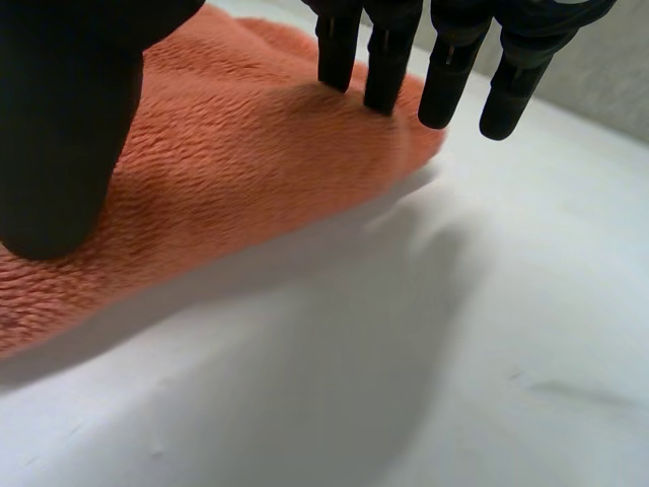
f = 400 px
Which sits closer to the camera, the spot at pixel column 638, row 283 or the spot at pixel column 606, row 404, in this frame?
Should be the spot at pixel column 606, row 404.
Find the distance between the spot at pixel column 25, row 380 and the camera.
Its depth is about 0.103 metres.
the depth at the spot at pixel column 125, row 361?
Depth: 0.112 metres.
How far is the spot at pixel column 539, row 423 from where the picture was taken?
0.127 metres or so.
